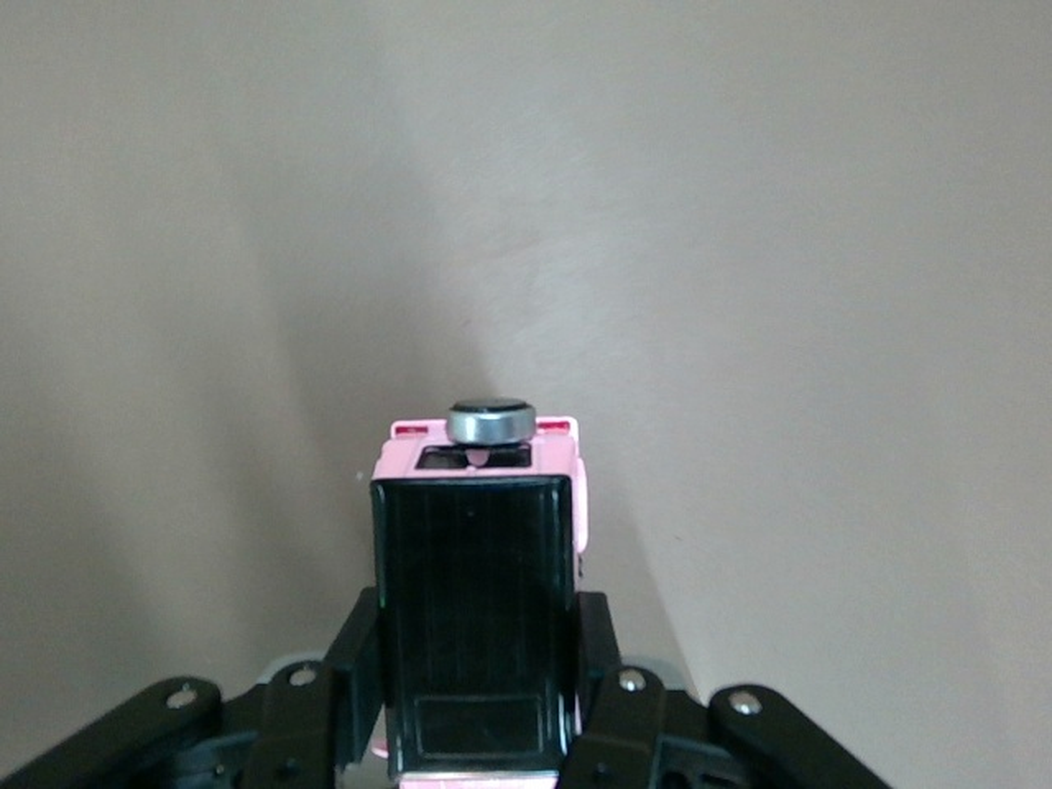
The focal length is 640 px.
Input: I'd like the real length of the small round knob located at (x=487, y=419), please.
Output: Around 2.1 centimetres long.
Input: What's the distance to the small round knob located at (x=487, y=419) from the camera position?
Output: Somewhere near 15.2 centimetres.
